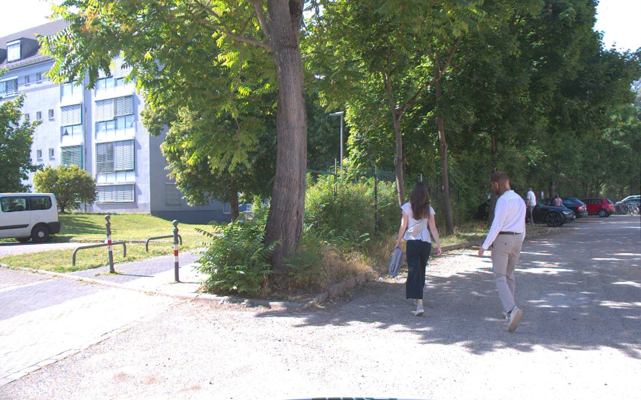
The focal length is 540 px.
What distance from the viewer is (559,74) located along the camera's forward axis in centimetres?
1963

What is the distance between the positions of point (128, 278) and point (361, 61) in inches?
223

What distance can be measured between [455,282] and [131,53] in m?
6.81

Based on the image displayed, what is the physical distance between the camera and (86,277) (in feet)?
33.3

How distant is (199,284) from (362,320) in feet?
9.92

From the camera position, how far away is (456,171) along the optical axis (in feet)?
93.2

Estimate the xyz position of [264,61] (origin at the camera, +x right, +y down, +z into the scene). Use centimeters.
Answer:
(-103, -218, 908)

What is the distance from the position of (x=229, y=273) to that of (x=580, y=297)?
17.1 ft

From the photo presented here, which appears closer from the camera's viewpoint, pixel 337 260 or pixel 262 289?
pixel 262 289

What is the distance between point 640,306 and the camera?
23.7 feet

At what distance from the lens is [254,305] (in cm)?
738

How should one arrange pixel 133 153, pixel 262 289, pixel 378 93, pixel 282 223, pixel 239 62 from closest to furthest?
pixel 262 289 → pixel 282 223 → pixel 239 62 → pixel 378 93 → pixel 133 153

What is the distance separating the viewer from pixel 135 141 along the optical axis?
3879 centimetres

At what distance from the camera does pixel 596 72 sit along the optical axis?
63.0 feet

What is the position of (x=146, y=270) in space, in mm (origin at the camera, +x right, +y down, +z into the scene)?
(-3616, 1430, 10885)

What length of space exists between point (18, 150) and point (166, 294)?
22947mm

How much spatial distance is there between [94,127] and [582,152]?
3731 cm

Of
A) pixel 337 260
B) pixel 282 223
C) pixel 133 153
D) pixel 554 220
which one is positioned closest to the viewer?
pixel 282 223

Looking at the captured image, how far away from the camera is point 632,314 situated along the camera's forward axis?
6773mm

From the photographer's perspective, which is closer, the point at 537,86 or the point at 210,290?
the point at 210,290

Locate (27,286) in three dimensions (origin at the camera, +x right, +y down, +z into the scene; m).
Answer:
(-5.22, 1.50, 9.45)

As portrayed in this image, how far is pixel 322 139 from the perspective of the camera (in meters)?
23.6

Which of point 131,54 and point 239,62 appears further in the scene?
point 239,62
